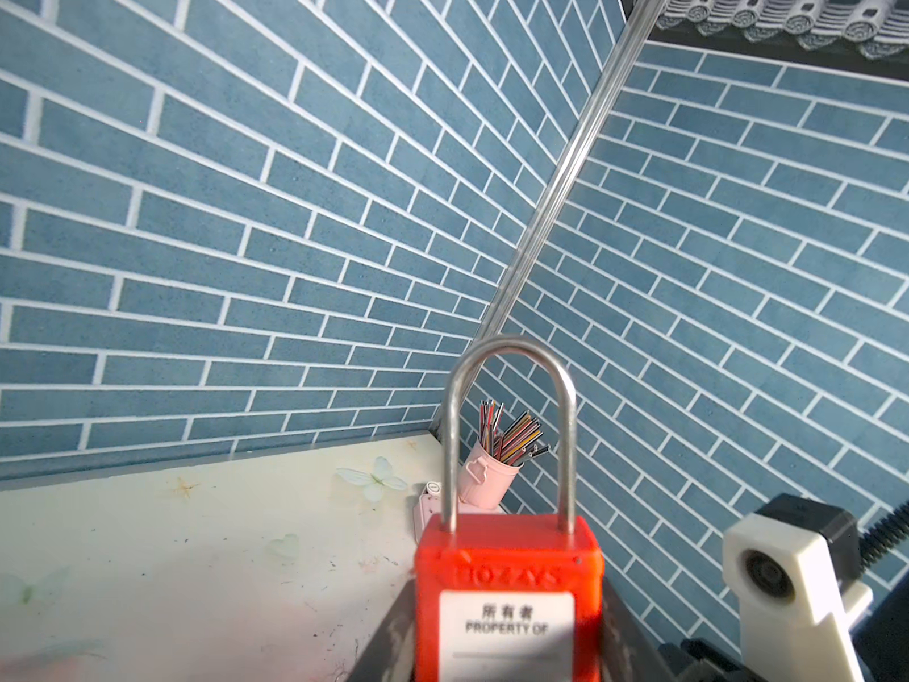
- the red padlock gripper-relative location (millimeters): 3 to the right, 20 up, 9 back
